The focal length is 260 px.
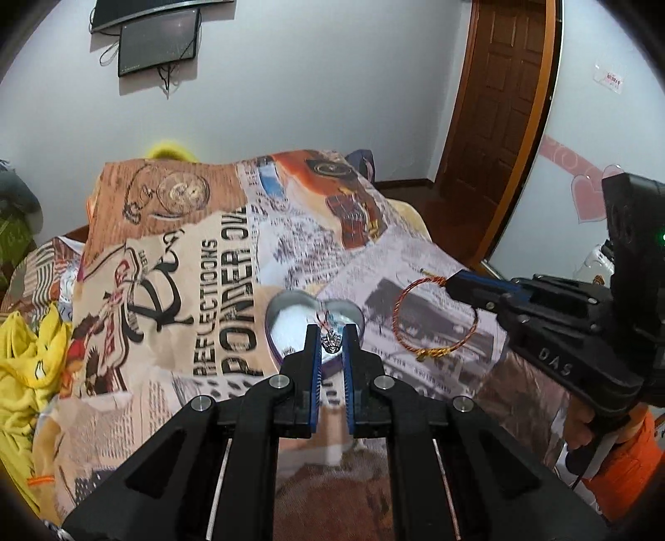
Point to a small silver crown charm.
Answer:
[331,342]

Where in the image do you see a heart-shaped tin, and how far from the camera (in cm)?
[291,321], 25.6 cm

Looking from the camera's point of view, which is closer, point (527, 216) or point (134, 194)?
point (134, 194)

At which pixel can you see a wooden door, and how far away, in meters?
(499,104), 1.257 meters

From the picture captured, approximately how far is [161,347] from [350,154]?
4.969ft

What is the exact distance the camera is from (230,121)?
1101 mm

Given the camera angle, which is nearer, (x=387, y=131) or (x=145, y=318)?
(x=145, y=318)

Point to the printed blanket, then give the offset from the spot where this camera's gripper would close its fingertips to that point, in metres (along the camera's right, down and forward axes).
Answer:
[200,266], offset (-0.175, -0.036, 0.173)

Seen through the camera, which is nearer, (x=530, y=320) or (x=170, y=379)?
(x=530, y=320)

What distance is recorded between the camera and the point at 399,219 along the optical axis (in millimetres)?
527

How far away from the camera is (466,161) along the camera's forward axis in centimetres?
170.5

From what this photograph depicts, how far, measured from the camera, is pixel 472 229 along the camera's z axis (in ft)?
5.671

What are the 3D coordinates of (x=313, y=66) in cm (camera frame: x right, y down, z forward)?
(-11.3, -111.1, 108.8)

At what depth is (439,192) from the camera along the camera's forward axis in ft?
6.773

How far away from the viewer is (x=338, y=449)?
0.170 m

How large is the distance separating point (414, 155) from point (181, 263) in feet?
6.708

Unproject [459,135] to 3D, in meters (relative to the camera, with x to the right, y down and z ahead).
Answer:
(1.014, -1.065, 1.674)

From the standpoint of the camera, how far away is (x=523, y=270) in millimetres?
991

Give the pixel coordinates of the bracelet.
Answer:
(432, 321)

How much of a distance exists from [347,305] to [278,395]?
19.6cm

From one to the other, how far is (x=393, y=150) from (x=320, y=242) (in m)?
1.692

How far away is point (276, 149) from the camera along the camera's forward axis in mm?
1340
